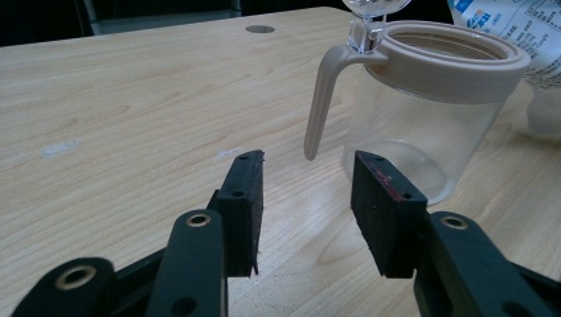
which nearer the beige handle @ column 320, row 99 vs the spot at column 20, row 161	the beige handle @ column 320, row 99
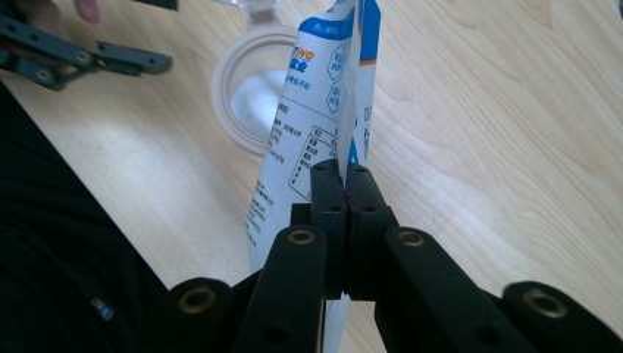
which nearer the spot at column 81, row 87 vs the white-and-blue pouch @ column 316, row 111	the white-and-blue pouch @ column 316, row 111
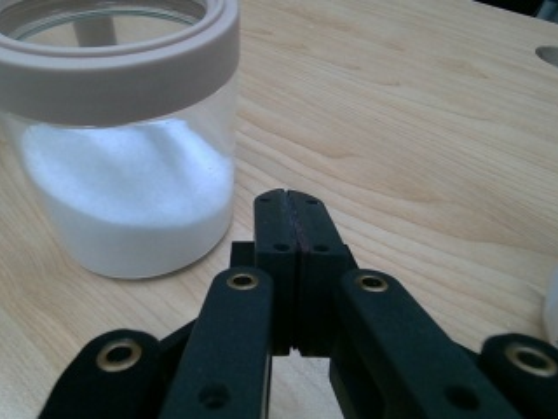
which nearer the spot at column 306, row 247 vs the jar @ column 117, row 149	the spot at column 306, row 247
